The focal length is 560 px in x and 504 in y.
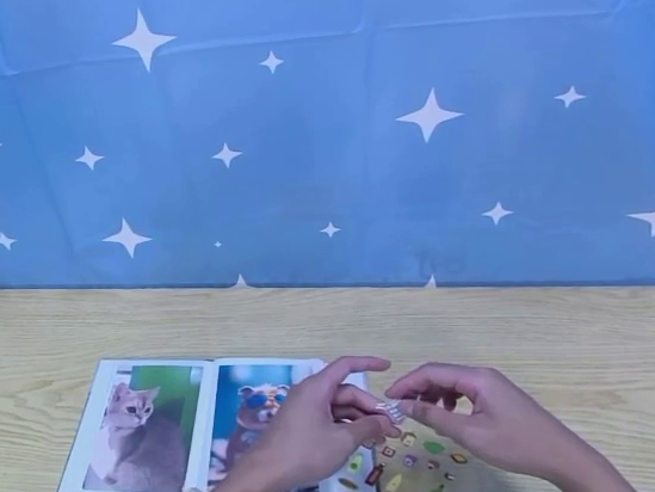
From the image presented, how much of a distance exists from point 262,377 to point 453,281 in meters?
0.285

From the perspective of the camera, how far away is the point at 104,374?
0.624 metres

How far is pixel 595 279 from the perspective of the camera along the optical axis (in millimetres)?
767

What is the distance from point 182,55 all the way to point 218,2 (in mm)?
66

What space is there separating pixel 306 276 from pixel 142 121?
0.988ft

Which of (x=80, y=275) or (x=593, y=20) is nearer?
(x=593, y=20)

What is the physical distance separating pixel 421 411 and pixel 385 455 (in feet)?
0.216

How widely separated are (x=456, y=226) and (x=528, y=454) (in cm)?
31.7

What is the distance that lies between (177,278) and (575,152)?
1.579ft

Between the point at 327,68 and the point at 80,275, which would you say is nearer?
the point at 327,68

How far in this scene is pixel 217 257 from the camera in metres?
0.708

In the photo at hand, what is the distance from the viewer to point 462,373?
0.482 m

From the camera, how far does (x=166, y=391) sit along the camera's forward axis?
0.609 meters

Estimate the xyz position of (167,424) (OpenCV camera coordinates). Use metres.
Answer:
(-0.165, 0.206, 0.575)

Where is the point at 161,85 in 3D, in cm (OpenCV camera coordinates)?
(-16.9, -18.4, 55.1)

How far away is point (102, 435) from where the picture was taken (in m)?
0.564

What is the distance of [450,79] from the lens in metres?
0.587

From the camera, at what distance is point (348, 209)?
2.227 feet

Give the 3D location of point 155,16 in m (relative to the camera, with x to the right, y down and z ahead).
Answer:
(-0.162, -0.244, 0.506)

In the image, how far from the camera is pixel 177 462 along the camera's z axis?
0.547 m
